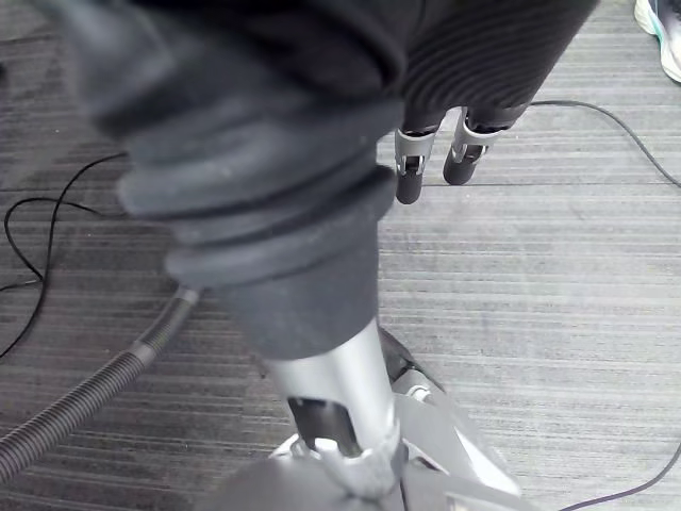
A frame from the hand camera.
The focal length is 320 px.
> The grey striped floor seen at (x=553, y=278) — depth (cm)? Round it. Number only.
57
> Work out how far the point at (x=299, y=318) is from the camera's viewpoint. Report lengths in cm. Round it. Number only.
6
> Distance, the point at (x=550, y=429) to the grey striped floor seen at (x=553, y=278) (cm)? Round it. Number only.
25
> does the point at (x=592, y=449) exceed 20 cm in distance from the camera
yes
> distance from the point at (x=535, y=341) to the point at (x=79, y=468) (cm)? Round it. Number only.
77
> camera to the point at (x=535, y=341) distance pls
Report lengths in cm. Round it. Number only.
54
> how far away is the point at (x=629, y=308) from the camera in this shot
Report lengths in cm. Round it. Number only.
55
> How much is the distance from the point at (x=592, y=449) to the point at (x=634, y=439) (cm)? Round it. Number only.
7
